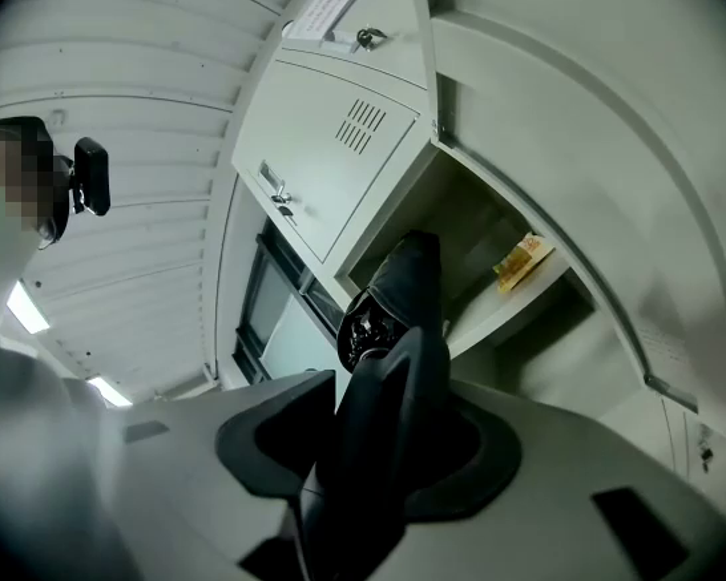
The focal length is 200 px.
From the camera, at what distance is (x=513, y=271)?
26.0 centimetres

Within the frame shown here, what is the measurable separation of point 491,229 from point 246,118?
720mm

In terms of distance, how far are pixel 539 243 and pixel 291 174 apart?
0.417m

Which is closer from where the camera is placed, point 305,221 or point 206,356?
point 305,221

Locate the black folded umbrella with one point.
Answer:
(399,287)

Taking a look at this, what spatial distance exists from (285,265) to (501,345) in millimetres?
1514

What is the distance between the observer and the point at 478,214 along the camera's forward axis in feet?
1.654

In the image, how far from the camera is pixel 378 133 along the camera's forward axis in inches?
8.45

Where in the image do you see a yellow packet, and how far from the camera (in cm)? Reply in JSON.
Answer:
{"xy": [521, 262], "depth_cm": 25.1}

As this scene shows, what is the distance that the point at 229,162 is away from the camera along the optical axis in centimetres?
107.6

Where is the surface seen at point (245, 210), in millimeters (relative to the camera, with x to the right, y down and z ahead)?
(-894, -588, 1325)

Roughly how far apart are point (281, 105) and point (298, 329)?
1.739m

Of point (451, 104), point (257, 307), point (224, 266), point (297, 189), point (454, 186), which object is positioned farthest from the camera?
point (257, 307)

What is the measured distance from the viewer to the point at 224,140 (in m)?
1.008

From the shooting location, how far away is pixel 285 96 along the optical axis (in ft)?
0.897

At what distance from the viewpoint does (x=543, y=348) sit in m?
0.384

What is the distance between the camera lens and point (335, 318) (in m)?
1.401

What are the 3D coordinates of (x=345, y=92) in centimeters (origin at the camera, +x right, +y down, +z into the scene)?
(-2.9, -28.9, 21.5)

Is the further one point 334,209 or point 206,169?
point 206,169
